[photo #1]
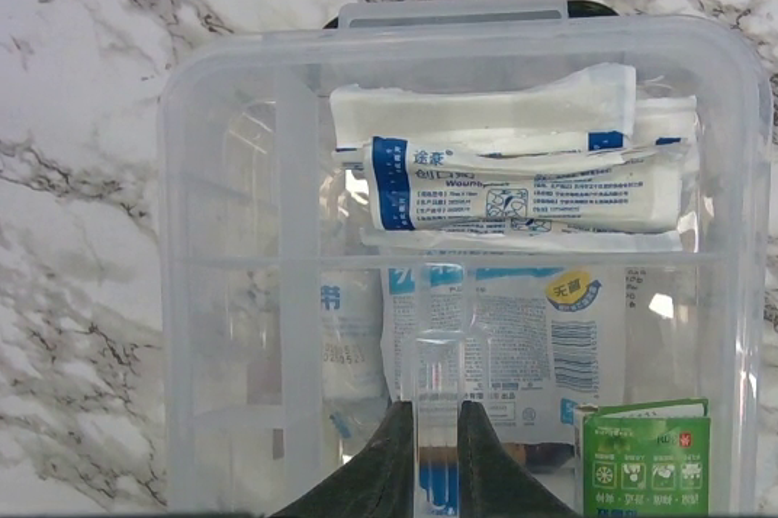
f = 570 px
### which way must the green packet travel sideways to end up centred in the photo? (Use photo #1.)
left

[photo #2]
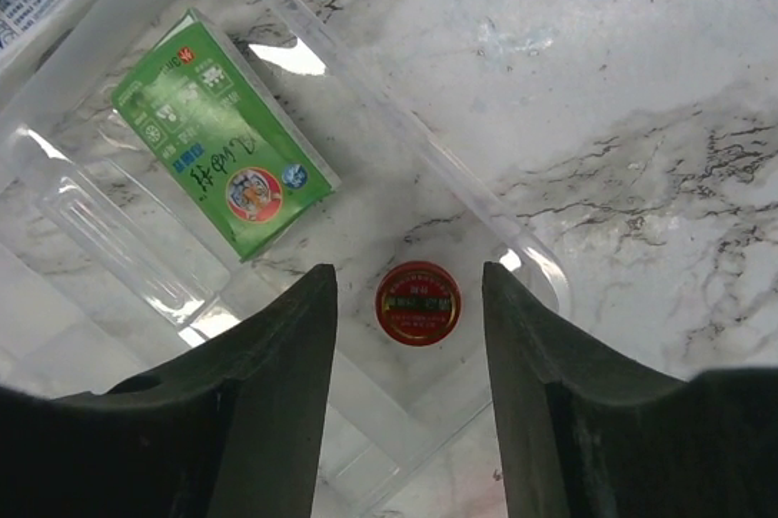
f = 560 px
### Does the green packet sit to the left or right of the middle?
left

